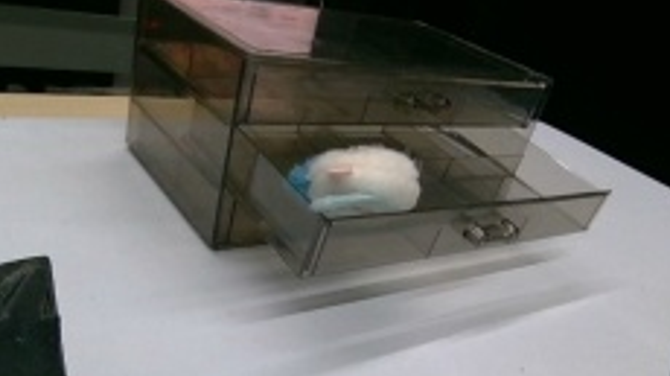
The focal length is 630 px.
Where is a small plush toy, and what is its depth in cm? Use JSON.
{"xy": [359, 179], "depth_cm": 27.5}
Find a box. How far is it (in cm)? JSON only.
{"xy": [272, 80], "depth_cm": 29.8}
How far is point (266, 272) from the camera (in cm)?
32.8
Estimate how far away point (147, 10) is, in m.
0.36
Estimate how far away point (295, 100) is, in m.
0.31
